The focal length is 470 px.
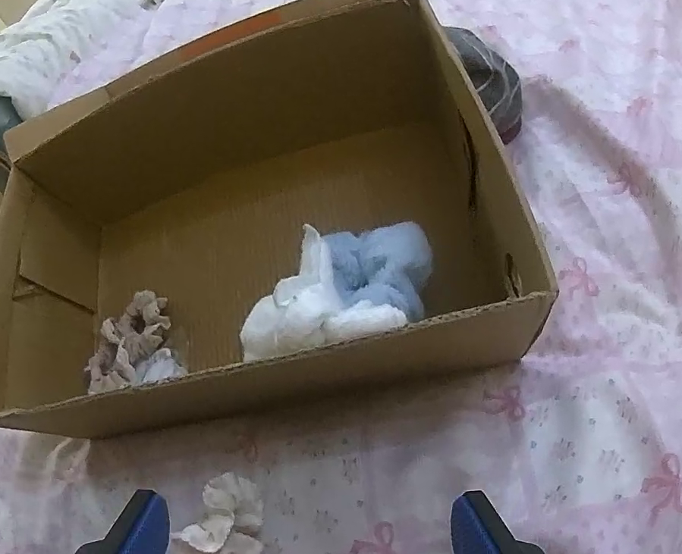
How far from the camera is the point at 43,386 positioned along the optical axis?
243 mm

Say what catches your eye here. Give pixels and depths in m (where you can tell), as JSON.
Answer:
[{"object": "cardboard box", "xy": [257, 399]}, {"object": "dark garment", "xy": [492, 80], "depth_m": 0.294}, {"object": "brown scrunchie", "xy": [132, 342], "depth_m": 0.273}]

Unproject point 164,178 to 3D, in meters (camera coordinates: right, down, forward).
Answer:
(-0.126, -0.076, 0.319)

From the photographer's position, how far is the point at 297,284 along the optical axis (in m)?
0.184

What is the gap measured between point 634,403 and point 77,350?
333mm

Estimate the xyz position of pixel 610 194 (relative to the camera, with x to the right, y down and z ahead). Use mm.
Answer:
(172, -62, 264)

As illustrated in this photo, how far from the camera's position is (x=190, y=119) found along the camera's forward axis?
0.275m

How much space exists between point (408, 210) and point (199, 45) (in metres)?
0.272

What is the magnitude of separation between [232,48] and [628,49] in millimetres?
362

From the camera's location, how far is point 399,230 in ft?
0.748

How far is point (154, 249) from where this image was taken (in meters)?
0.320

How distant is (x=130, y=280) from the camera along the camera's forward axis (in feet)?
1.034

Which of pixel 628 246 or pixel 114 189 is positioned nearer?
pixel 628 246

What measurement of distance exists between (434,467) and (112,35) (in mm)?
872

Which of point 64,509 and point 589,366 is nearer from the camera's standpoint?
point 589,366

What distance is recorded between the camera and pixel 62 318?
0.914 feet

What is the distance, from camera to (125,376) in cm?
25.8
